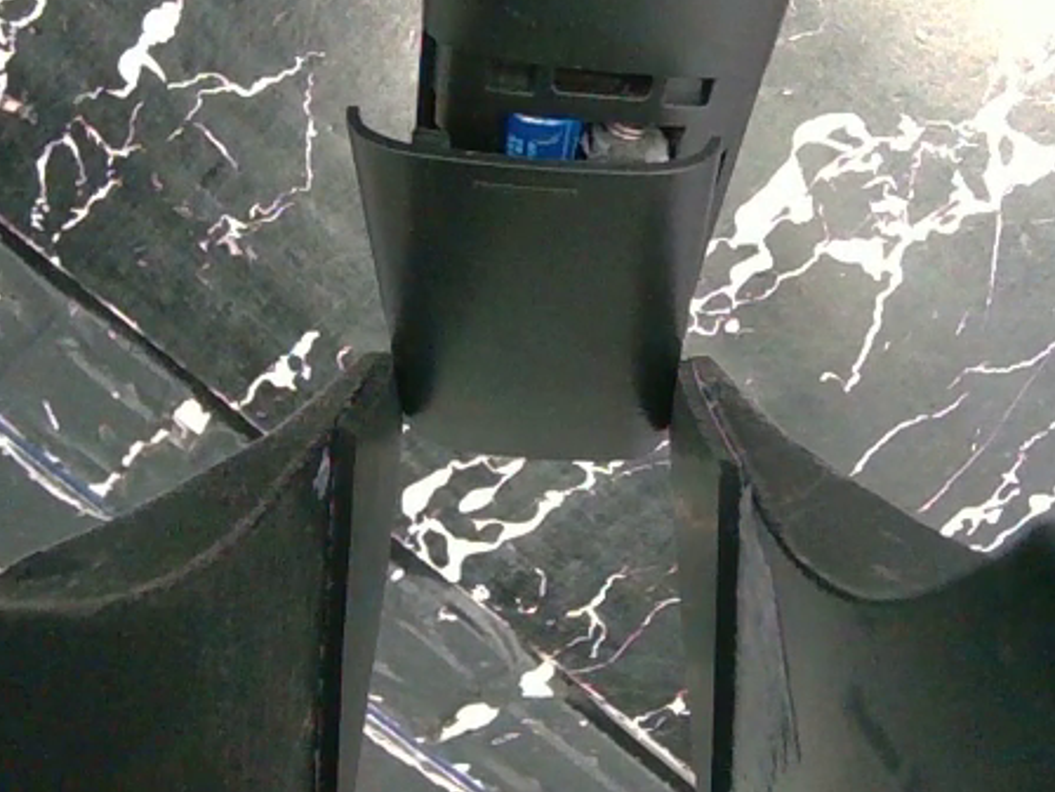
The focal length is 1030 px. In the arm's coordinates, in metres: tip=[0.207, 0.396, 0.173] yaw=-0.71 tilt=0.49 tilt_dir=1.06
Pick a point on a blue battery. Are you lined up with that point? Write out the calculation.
Blue battery: pixel (542, 137)
Going straight down, the gripper lands at: (536, 376)
Error right in the image ≈ 0.004 m
Error up in the image ≈ 0.040 m
Image right, in the arm's axes = (cos(yaw), sin(yaw)) = (cos(-0.71), sin(-0.71)) = (0.758, -0.652)
Image up, in the arm's axes = (-sin(yaw), cos(yaw)) = (0.652, 0.758)
Move = error right * image right + error up * image up = 0.004 * (0.758, -0.652) + 0.040 * (0.652, 0.758) = (0.029, 0.028) m
New position = tip + move = (0.207, 0.396) + (0.029, 0.028) = (0.236, 0.424) m
Length of the move = sqrt(0.029^2 + 0.028^2) = 0.040 m
Lined up (within 0.02 m)? 0.040 >= 0.02, so no
